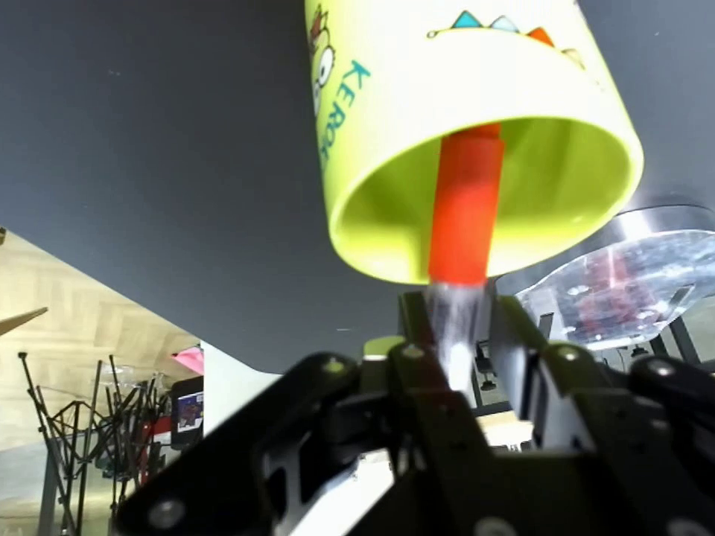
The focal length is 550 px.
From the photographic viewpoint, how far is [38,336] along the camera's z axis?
2.25m

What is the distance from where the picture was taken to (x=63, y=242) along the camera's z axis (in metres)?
0.31

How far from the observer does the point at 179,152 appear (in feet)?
0.83

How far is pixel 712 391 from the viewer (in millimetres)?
111

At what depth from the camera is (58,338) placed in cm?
228.7

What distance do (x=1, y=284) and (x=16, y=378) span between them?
3.491 feet

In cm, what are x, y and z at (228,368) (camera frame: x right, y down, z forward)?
(-50.0, 38.8, 211.8)

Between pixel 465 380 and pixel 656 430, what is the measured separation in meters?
0.09

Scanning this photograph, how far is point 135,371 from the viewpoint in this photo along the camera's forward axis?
2.77 meters

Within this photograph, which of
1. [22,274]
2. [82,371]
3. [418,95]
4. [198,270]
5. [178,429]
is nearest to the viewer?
[418,95]

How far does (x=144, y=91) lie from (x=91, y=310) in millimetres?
2105

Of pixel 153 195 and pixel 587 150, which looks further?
pixel 153 195

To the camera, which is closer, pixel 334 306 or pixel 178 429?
pixel 334 306

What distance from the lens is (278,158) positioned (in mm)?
266

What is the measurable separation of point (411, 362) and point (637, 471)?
0.172 feet

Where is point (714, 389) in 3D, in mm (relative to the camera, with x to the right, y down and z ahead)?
(74, 25, 112)

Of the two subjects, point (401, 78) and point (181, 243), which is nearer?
point (401, 78)

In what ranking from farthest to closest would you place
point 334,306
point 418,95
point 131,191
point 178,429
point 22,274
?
point 178,429, point 22,274, point 334,306, point 131,191, point 418,95

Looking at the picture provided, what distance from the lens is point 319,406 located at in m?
0.11

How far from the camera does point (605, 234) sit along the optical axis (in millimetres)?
359

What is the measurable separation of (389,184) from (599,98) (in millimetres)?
79

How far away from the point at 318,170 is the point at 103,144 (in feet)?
0.32

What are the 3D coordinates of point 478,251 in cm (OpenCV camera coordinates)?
(3.7, -0.5, 16.8)
